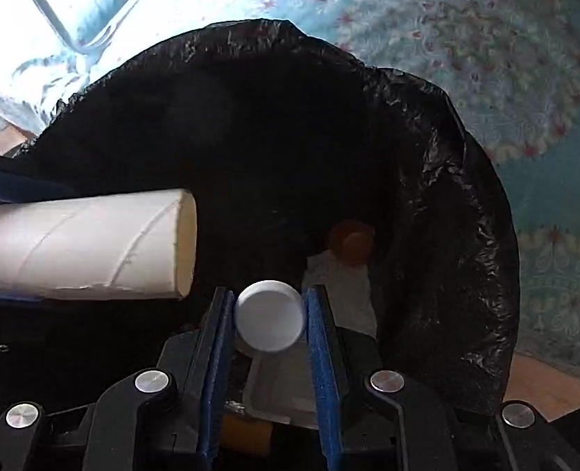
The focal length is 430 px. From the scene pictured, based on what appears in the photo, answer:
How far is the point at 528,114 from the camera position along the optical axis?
0.834 ft

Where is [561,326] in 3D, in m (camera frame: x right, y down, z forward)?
(0.172, 0.061, 0.228)

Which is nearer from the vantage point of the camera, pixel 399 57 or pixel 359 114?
pixel 359 114

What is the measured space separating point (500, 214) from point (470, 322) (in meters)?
0.032

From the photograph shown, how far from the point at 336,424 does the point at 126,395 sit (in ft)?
0.129

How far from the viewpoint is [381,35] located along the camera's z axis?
0.301 metres

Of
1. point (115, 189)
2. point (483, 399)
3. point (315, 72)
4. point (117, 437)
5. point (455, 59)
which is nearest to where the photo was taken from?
point (117, 437)

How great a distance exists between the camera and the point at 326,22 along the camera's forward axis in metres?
0.321

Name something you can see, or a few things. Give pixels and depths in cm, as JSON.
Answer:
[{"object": "brown scrap", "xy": [352, 241], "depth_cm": 23.1}, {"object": "turquoise patterned cloth", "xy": [556, 60], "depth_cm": 26.0}, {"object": "small white capped bottle", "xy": [270, 320], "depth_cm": 11.0}]

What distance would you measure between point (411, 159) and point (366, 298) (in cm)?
11.7

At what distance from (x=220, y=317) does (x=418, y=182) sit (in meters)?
0.077

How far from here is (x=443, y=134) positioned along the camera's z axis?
0.120 metres

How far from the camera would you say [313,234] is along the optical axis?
238 mm

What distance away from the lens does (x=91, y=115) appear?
0.160 m

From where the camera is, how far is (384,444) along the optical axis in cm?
6.8

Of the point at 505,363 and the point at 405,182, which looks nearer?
the point at 505,363

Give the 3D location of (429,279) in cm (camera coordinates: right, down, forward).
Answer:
(4.8, 1.5, 14.1)

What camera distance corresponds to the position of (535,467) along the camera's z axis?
55 millimetres
